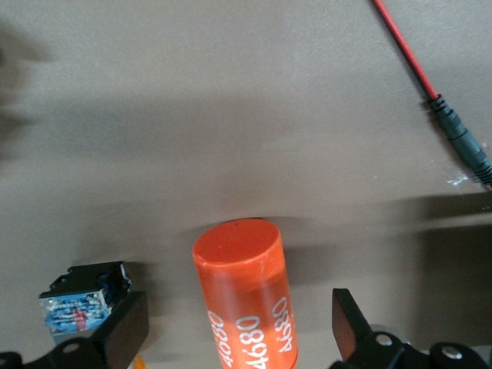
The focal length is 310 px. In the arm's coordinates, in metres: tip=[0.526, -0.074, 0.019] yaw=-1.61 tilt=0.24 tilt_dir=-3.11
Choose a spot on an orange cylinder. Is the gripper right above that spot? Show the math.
Orange cylinder: pixel (243, 297)
Spot straight below the gripper: (241, 296)
Offset right in the image ≈ 0.003 m
Offset up in the image ≈ 0.011 m
Image right, in the arm's axes = (cos(yaw), sin(yaw)) = (cos(-1.61), sin(-1.61)) = (-0.039, -0.999)
Image up, in the arm's axes = (-sin(yaw), cos(yaw)) = (0.999, -0.039)
Move = offset right · image right + offset up · image up = 0.003 · (-0.039, -0.999) + 0.011 · (0.999, -0.039) = (0.011, -0.003) m
Target = tip + move = (0.526, -0.074) + (0.011, -0.003) = (0.537, -0.077) m
Distance to move = √(0.011² + (-0.003)²) = 0.011 m
Lined up (within 0.02 m)? 0.011 < 0.02, so yes
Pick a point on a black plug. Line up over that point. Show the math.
Black plug: pixel (461, 138)
Spot straight below the gripper: (241, 296)
Offset right in the image ≈ 0.119 m
Offset up in the image ≈ 0.076 m
Image right, in the arm's axes = (cos(yaw), sin(yaw)) = (cos(-1.61), sin(-1.61)) = (-0.039, -0.999)
Image up, in the arm's axes = (-sin(yaw), cos(yaw)) = (0.999, -0.039)
Move = offset right · image right + offset up · image up = 0.119 · (-0.039, -0.999) + 0.076 · (0.999, -0.039) = (0.071, -0.122) m
Target = tip + move = (0.526, -0.074) + (0.071, -0.122) = (0.597, -0.196) m
Distance to move = √(0.071² + (-0.122)²) = 0.141 m
Already lined up (within 0.02 m)? 0.141 ≥ 0.02, so no
